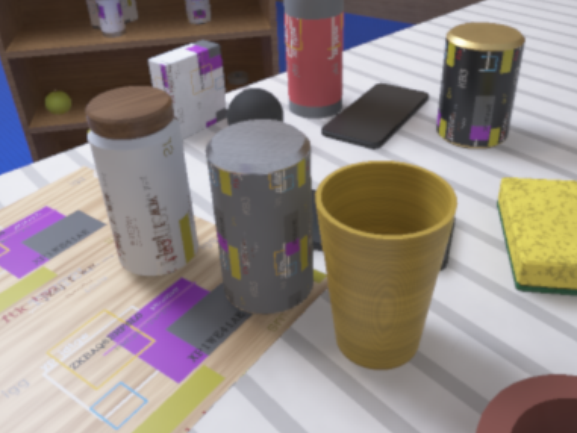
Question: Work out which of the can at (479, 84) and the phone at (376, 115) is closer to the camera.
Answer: The can

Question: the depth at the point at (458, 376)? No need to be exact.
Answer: 37 centimetres

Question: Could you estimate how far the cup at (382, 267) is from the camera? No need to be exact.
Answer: 31 centimetres

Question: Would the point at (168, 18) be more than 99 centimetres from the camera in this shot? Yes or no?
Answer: Yes

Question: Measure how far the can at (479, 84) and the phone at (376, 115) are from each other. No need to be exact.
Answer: 13 centimetres

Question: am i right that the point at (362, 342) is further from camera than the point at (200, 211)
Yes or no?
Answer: No

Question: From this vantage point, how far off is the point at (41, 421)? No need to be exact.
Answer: 35 centimetres

